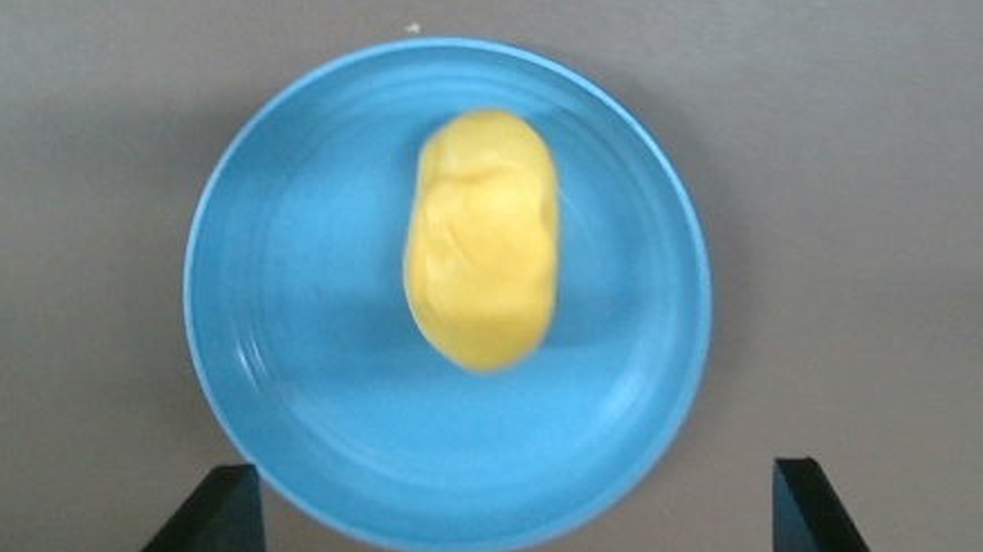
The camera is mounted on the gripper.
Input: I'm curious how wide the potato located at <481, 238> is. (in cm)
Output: approx. 5.3cm
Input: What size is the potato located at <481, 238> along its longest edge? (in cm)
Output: approx. 9.3cm
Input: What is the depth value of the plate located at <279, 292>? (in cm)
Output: approx. 34.0cm
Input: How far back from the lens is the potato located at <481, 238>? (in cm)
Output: approx. 30.0cm
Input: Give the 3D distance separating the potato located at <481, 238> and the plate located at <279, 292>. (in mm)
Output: approx. 96mm
